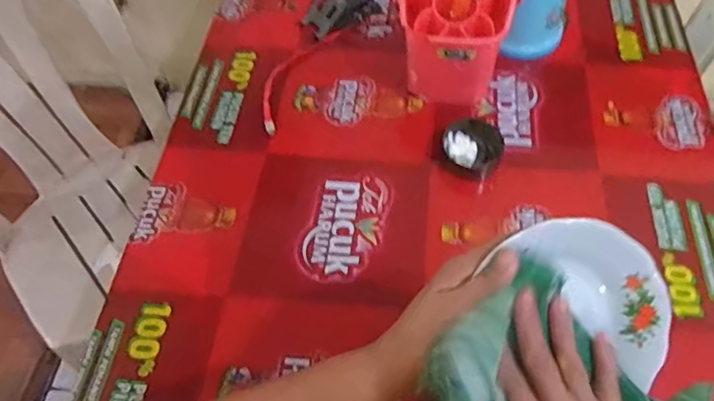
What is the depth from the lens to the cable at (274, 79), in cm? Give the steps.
Edges: (338, 32), (269, 137)
Real span parallel to the image plane ≈ 20.2 cm
Span in pixels = sqrt((338 - 269)^2 + (137 - 32)^2) = 126 px
Focal length ≈ 520 px
Depth = focal length * real span / span in pixels = 520 * 20.2 / 126 = 83.4 cm
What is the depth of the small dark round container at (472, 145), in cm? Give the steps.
Edges: (439, 148), (504, 148)
Real span parallel to the image plane ≈ 9.2 cm
Span in pixels = 504 - 439 = 65 px
Depth = focal length * real span / span in pixels = 520 * 9.2 / 65 = 73.6 cm
